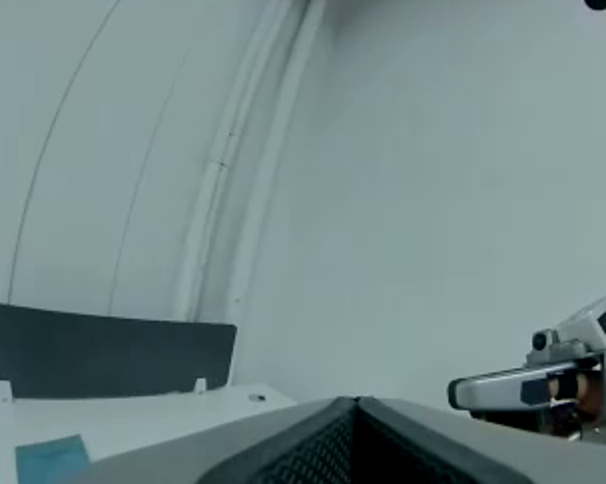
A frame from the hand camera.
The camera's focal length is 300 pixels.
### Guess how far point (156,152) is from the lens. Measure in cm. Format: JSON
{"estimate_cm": 96.4}

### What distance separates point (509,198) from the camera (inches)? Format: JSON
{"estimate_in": 31.2}

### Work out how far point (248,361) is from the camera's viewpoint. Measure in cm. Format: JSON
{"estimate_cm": 116.5}

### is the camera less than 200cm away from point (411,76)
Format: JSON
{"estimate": true}

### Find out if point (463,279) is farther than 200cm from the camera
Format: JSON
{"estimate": false}

